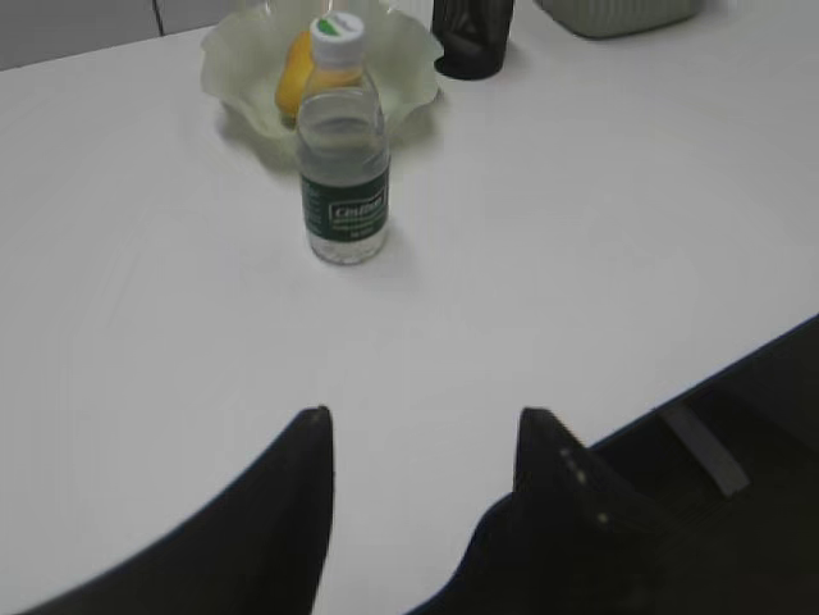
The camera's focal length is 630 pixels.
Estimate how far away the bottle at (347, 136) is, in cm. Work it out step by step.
Actual size ≈ 5.3 cm
Opposite edges: (298, 142), (384, 133)
Apparent size = √((384 - 298)² + (142 - 133)²) = 86 px
Depth = focal length × actual size / apparent size = 630 × 5.3 / 86 = 38.8 cm
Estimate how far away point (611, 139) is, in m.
0.576
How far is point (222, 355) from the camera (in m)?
0.407
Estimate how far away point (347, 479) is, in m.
0.357
